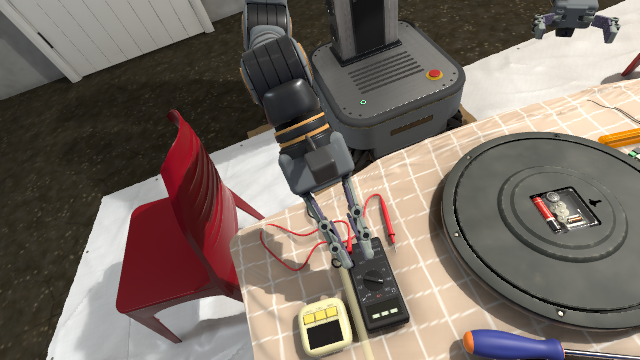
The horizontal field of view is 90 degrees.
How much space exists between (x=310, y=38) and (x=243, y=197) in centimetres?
99.1

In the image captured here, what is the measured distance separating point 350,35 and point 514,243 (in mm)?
815

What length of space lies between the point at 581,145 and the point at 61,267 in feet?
4.94

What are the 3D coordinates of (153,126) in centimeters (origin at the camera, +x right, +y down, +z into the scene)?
(-78.4, -25.2, 150.4)

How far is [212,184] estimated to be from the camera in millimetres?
630

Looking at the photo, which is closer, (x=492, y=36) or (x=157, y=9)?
(x=492, y=36)

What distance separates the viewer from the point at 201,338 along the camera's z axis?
0.89 m

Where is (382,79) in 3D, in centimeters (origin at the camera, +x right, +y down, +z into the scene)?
(19.5, -31.3, 99.5)

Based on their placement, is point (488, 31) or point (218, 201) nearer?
point (218, 201)

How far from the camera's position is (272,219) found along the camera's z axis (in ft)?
1.77

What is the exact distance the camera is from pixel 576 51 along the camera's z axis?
1.24m

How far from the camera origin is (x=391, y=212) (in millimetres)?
503

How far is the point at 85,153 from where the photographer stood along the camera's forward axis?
1487 mm

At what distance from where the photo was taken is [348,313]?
16.89 inches

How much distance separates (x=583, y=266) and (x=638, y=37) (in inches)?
54.80

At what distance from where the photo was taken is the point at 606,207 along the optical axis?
1.327 feet

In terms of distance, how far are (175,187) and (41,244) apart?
1.11m

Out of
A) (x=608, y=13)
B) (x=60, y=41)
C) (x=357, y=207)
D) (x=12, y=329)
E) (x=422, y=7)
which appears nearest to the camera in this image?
(x=357, y=207)

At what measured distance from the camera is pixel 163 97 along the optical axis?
5.341 ft

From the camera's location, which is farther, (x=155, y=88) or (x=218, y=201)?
(x=155, y=88)

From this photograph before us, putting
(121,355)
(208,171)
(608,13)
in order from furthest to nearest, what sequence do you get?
(608,13) → (121,355) → (208,171)

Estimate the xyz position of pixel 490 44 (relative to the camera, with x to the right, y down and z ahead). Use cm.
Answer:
(73.1, -58.1, 136.9)

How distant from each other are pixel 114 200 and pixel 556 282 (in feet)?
4.63
